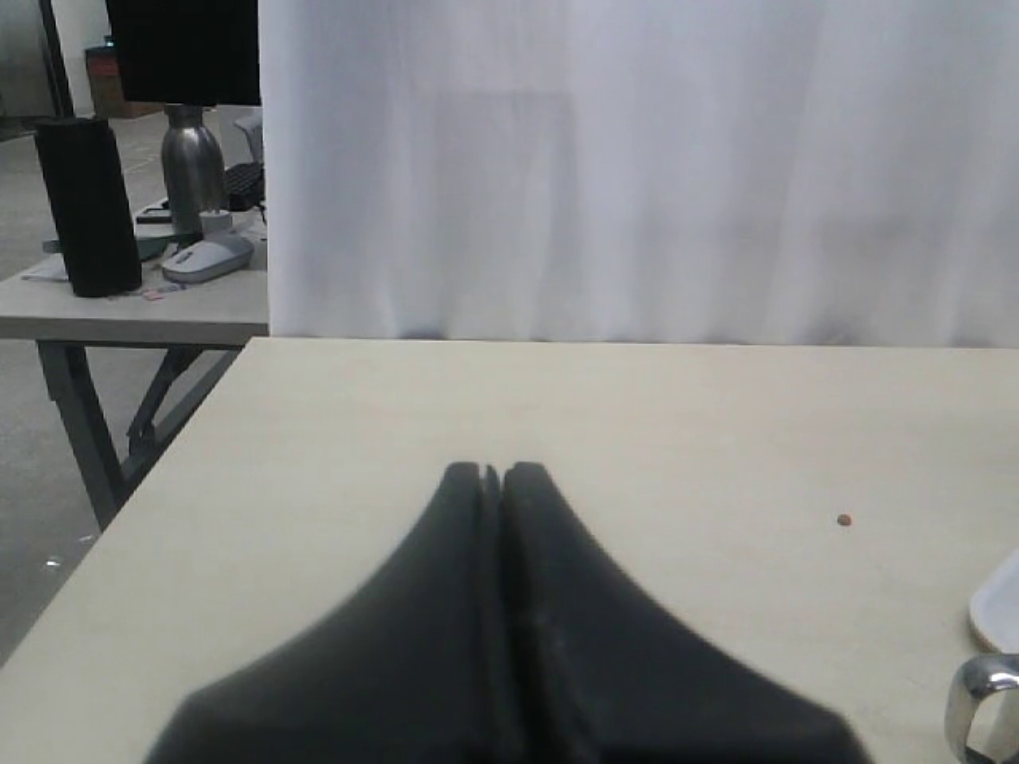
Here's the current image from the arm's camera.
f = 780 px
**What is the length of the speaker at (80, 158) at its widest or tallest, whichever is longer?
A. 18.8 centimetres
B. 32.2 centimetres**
A.

